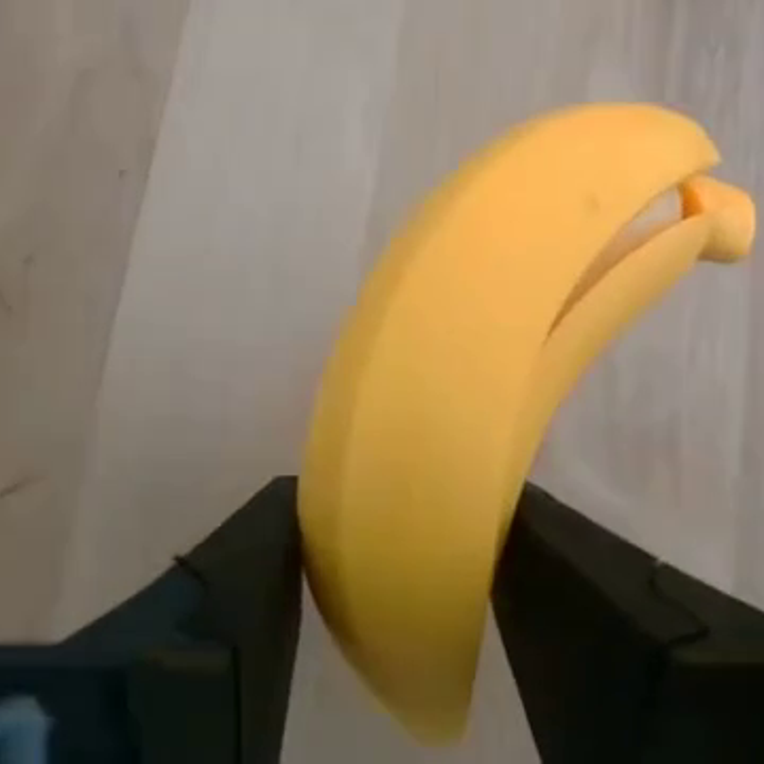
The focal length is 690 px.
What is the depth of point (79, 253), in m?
0.134
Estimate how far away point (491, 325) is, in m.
0.079
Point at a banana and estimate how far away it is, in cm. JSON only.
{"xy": [504, 289], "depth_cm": 7.9}
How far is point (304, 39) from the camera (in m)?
0.150
